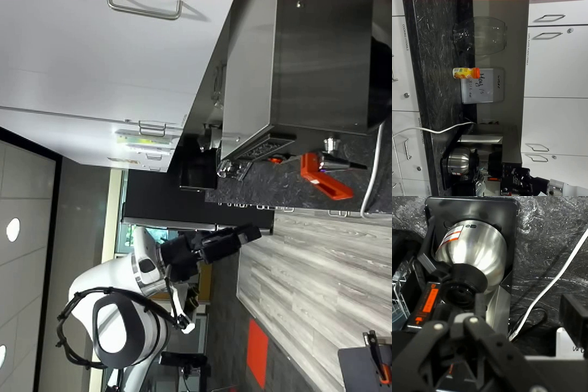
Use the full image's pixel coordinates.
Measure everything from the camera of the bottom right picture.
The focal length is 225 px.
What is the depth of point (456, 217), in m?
0.550
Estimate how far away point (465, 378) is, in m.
0.257
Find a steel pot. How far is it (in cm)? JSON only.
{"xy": [479, 245], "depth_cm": 49.6}
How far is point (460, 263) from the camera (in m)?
0.480
